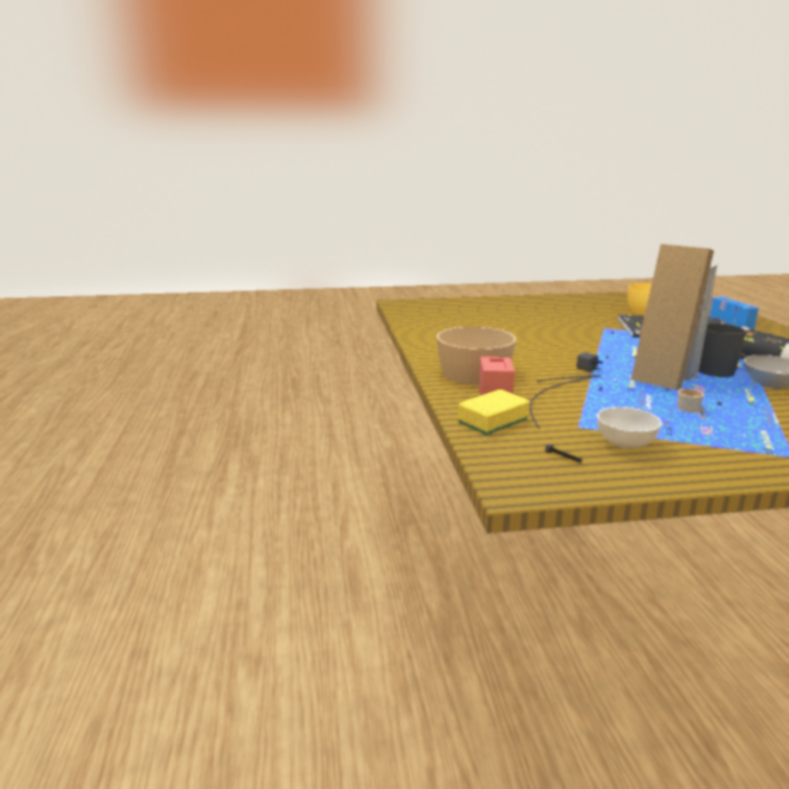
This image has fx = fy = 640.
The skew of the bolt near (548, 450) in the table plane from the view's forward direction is 42 deg.
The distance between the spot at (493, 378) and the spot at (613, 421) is 20.4 centimetres.
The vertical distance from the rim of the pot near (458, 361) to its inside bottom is 7.1 centimetres.
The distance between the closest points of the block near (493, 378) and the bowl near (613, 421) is 16.0 centimetres.
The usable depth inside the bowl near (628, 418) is 3.6 centimetres.
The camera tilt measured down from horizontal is 22 deg.
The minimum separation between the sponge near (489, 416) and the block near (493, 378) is 1.2 centimetres.
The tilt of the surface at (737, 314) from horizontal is 89 deg.
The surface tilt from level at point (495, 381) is 90 deg.
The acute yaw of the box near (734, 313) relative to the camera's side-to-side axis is 75 deg.
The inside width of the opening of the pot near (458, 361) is 14.2 centimetres.
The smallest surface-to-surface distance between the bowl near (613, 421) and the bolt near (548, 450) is 6.4 centimetres.
